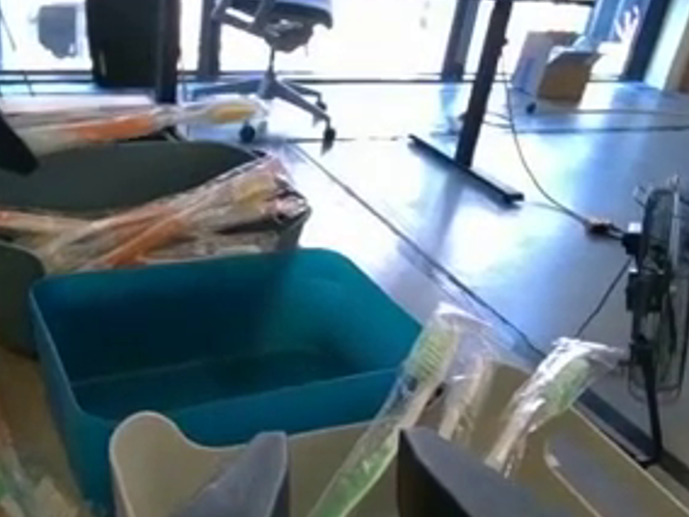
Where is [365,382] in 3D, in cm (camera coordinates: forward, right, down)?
(35.7, 0.9, 5.6)

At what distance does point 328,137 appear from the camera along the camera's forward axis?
139.50 inches

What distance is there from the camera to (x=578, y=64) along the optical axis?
15.198 feet

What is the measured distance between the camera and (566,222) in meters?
3.11

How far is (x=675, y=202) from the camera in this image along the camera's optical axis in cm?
190.4

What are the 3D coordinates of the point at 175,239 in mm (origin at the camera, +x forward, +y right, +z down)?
(482, -105, -12)

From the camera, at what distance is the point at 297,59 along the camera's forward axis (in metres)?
3.98

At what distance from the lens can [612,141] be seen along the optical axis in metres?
4.17

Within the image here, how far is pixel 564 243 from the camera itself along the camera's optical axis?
115.35 inches

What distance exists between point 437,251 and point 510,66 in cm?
229.6

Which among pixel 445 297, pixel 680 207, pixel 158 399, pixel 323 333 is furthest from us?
pixel 445 297

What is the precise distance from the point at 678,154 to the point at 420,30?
1461 mm

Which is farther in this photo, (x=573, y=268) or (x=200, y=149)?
(x=573, y=268)

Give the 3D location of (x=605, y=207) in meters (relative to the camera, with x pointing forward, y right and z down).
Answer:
(3.293, 1.042, -0.199)

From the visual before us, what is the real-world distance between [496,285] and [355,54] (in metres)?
2.01

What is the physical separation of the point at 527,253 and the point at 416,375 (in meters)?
2.52

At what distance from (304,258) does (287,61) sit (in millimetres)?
3609

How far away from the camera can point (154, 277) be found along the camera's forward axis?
0.42 meters

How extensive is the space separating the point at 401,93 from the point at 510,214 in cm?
137.3

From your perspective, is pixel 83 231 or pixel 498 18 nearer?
pixel 83 231

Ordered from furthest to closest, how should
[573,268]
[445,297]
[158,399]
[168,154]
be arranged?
1. [573,268]
2. [445,297]
3. [168,154]
4. [158,399]

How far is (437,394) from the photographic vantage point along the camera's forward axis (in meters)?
0.34

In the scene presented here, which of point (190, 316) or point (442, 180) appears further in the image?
point (442, 180)
